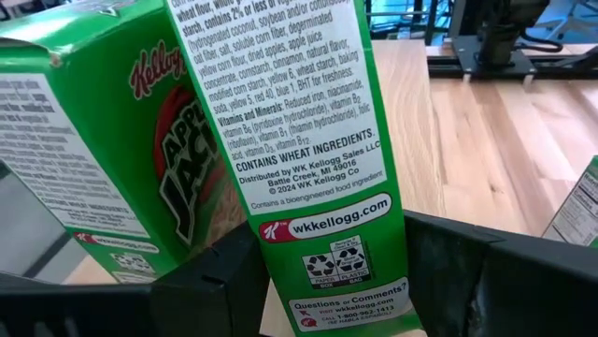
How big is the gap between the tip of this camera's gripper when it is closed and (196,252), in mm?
56

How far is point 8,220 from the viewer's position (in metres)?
1.712

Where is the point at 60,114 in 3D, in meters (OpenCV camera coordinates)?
(-0.063, -0.015, 0.078)

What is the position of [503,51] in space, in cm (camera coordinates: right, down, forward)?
(39.1, -23.1, 58.1)

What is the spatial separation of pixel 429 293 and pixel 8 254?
212.7 cm

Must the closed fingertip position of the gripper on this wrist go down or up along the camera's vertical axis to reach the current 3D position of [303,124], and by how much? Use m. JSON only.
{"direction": "up", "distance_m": 0.030}

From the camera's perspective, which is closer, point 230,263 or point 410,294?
point 230,263

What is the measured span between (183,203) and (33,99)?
54 mm

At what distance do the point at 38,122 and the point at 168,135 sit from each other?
3.4cm

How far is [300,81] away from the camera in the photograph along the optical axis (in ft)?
0.229

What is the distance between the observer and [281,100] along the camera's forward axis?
0.071 meters

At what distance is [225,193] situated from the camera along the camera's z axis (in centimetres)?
13.8

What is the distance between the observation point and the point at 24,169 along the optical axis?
9.3cm

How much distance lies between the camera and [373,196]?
0.261 ft

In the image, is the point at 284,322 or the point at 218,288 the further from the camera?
the point at 284,322

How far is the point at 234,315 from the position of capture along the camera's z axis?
0.201 feet

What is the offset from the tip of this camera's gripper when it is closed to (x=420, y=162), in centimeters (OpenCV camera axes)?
(7.2, -2.5, 10.0)

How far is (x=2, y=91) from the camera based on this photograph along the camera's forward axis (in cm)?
7.7

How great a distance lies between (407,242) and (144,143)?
8.5cm

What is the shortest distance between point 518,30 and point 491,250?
67.6 cm

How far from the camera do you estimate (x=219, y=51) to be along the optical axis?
68mm

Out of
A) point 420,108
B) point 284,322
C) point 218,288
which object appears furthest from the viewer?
point 420,108

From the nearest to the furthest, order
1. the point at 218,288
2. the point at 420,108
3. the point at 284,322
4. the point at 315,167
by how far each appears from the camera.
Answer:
the point at 218,288
the point at 315,167
the point at 284,322
the point at 420,108

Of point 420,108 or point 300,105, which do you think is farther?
point 420,108

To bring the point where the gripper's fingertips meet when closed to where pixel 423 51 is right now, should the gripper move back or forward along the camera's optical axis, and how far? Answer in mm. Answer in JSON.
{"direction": "forward", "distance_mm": 255}

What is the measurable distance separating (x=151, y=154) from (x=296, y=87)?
5.7cm

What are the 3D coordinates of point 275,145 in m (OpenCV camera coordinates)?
(-0.007, -0.006, 0.075)
